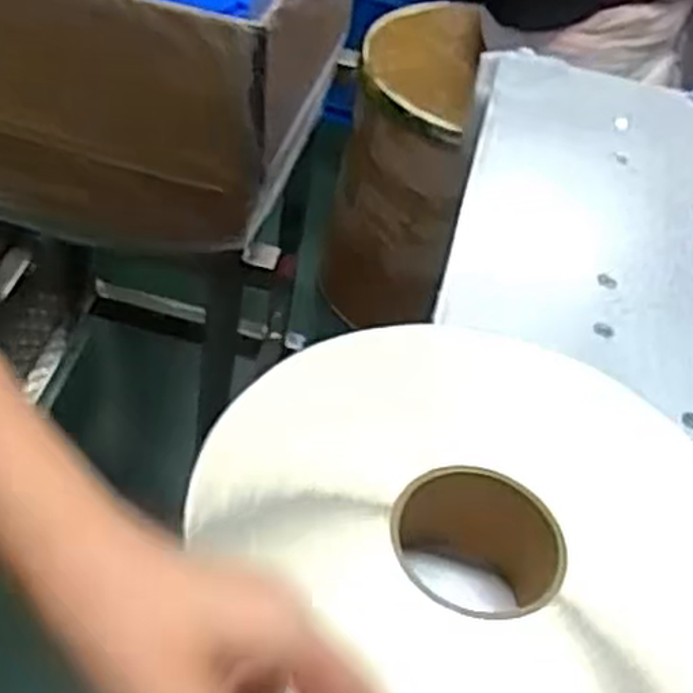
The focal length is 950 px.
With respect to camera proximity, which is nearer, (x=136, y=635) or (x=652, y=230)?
(x=136, y=635)

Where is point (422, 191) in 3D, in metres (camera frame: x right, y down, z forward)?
(0.120, -0.254, 1.597)

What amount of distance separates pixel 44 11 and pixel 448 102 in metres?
0.895

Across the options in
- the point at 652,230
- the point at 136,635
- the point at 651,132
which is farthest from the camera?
the point at 651,132

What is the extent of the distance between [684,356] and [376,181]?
1.072 m

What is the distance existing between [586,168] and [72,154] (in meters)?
0.526

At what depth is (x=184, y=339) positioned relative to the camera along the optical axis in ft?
6.003

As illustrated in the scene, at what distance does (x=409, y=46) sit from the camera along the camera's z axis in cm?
165.8

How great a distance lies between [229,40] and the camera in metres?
0.864

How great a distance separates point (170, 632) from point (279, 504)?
0.584 ft

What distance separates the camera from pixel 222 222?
1.010m

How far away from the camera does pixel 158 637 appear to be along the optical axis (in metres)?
0.288

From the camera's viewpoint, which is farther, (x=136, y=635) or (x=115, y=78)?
(x=115, y=78)

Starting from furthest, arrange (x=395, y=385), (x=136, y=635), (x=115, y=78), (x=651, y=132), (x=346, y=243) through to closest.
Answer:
(x=346, y=243) → (x=115, y=78) → (x=651, y=132) → (x=395, y=385) → (x=136, y=635)

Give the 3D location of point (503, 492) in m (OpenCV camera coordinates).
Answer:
(0.077, 0.074, 0.486)

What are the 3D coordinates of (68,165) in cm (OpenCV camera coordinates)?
(-30.0, -19.4, 100.4)

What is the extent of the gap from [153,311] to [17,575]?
1575 mm

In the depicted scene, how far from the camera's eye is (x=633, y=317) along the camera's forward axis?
26.69 inches

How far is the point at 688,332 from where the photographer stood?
0.670 metres

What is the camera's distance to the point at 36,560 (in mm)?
288

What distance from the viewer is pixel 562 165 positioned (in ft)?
2.583

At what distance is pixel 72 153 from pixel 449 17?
914 mm
